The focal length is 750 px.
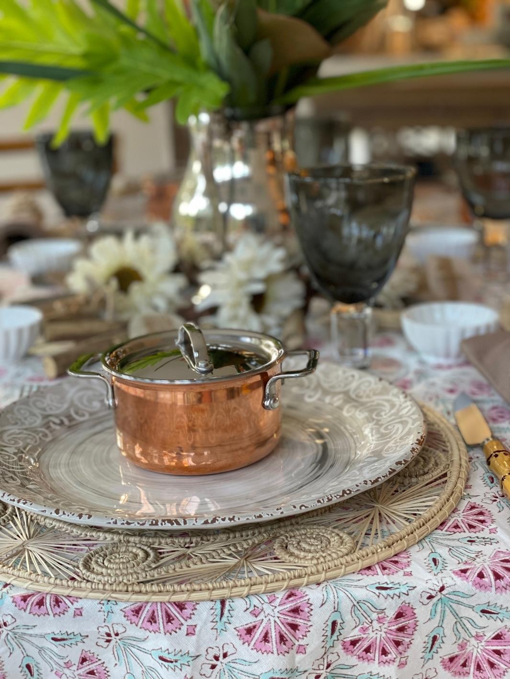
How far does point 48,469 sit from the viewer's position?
43 centimetres

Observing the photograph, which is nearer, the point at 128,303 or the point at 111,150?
the point at 128,303

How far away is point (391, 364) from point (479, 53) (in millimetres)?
3153

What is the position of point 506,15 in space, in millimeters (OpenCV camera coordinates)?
(1157, -1492, 3422)

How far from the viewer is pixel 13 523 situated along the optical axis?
1.28ft

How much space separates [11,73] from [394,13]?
125 inches

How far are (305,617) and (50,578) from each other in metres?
0.12

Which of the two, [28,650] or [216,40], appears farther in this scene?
[216,40]

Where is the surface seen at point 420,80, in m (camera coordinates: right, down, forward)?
(0.75, -1.18, 3.38)

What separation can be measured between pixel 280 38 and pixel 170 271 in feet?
0.89

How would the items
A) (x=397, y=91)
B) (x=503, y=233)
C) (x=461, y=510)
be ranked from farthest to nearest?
(x=397, y=91), (x=503, y=233), (x=461, y=510)

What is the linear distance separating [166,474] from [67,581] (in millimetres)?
96

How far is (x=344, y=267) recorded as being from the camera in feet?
2.01

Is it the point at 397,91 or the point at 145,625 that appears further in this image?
the point at 397,91

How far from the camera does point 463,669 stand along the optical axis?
13.7 inches

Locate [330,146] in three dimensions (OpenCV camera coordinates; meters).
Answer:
(0.13, -0.32, 1.23)

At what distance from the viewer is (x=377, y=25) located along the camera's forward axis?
3496mm

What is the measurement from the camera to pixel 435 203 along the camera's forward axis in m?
1.50

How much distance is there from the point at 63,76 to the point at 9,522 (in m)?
0.54

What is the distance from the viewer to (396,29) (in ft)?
11.6

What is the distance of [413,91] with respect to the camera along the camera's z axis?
134 inches

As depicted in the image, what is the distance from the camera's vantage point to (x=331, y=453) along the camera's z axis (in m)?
0.45

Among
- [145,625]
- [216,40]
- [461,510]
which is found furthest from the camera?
[216,40]
